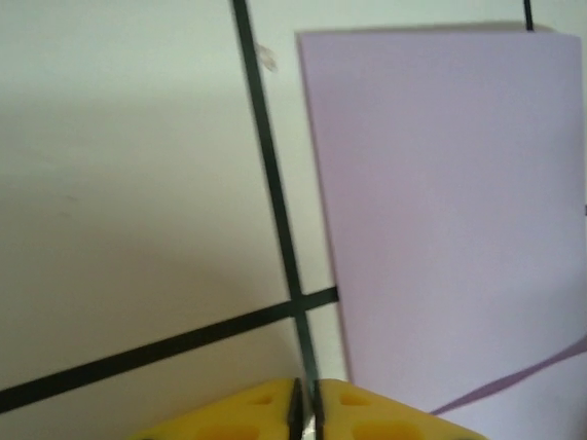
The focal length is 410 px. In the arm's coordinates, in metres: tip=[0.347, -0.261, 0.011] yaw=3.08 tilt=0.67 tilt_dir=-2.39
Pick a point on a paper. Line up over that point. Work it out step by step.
Paper: pixel (447, 133)
Where the gripper would land: (301, 394)
Gap right in the picture ≈ 0.046 m
Gap up in the picture ≈ 0.068 m
Picture right, in the arm's axes = (cos(yaw), sin(yaw)) = (cos(3.08), sin(3.08)) = (-0.998, 0.062)
Picture up, in the arm's axes = (-sin(yaw), cos(yaw)) = (-0.062, -0.998)
Move = gap right × picture right + gap up × picture up = 0.046 × (-0.998, 0.062) + 0.068 × (-0.062, -0.998) = (-0.050, -0.065) m
New position = tip + move = (0.347, -0.261) + (-0.050, -0.065) = (0.297, -0.326) m
Distance to move = √((-0.050)² + (-0.065)²) = 0.082 m
Lined up before the move (within 0.02 m)? 0.082 ≥ 0.02, so no
